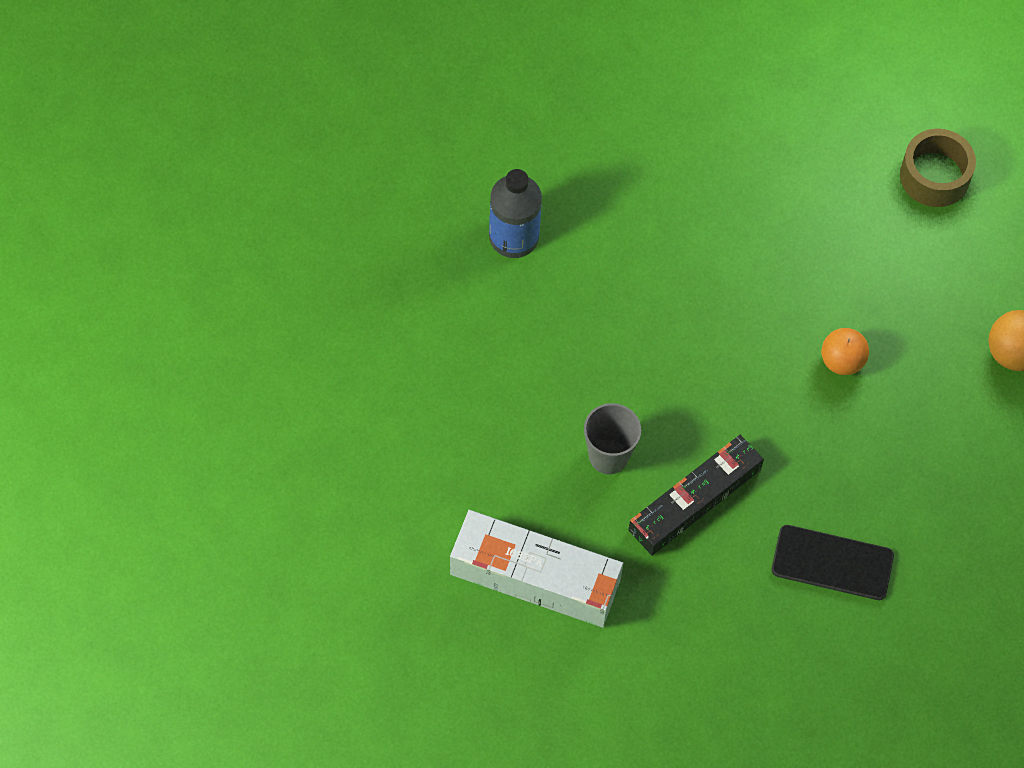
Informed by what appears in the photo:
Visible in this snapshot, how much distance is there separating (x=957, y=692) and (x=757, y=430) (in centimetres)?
43.8

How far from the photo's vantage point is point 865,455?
11.938 ft

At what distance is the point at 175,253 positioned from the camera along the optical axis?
3.742 metres

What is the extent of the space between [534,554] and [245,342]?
0.511 metres

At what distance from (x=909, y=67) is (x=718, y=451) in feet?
2.246

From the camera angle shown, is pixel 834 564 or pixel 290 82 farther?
pixel 290 82

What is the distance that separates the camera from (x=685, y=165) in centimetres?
382.0

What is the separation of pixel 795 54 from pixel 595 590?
897 mm

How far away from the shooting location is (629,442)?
3.605 m

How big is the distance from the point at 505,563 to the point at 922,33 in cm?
103.7

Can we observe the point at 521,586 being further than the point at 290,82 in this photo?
No

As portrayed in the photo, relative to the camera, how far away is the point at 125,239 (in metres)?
3.749

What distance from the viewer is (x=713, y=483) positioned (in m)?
3.576

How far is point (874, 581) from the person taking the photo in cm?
355.4

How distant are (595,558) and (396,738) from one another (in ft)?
1.117

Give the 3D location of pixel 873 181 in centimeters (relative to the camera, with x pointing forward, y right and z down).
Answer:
(381.7, 50.4, -28.2)

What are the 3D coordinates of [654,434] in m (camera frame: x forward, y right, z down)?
(3.644, 0.190, 0.067)

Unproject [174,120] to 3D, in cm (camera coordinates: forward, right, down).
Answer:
(383.1, -47.2, -36.9)

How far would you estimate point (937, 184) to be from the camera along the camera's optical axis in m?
3.762

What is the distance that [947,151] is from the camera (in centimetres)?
382.6
